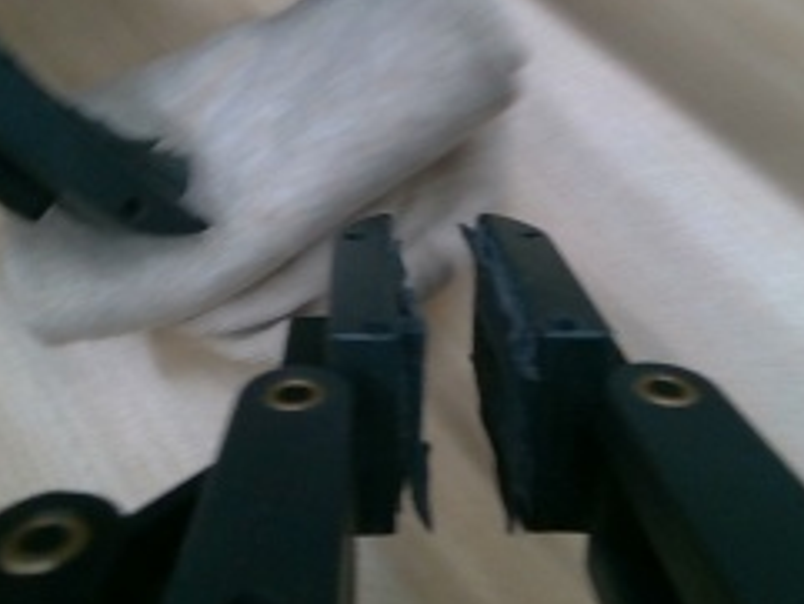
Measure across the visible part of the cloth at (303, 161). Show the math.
Physical size: about 9.0 cm
Edge pixels: (45, 336), (504, 27)
Apparent size = sqrt((504 - 45)^2 + (336 - 27)^2) = 553 px
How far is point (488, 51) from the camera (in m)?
0.101
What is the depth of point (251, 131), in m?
0.108
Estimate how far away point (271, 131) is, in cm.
10.7
